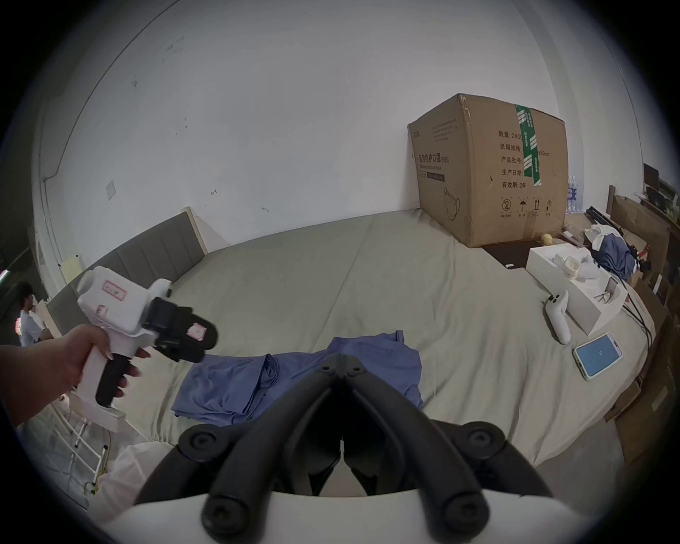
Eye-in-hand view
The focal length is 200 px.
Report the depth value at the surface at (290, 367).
309 mm
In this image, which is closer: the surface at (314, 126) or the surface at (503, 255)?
the surface at (503, 255)
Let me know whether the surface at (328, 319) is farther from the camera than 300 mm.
yes
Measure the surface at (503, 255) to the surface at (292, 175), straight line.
1096 mm
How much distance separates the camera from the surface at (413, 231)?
780 mm
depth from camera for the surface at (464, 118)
388 mm
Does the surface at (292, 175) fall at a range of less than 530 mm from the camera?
no
